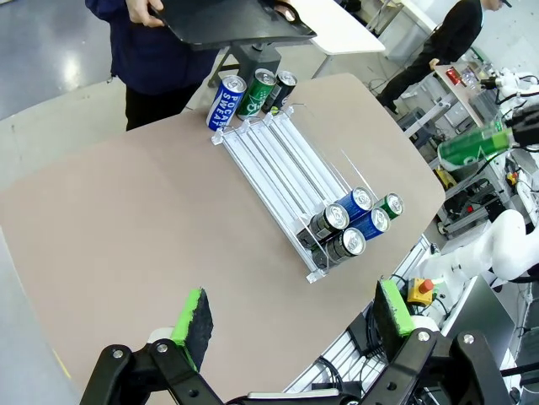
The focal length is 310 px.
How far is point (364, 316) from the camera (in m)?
0.80
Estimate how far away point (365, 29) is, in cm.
141.9
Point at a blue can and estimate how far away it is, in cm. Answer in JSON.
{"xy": [232, 88], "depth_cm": 57.8}
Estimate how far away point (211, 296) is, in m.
0.52
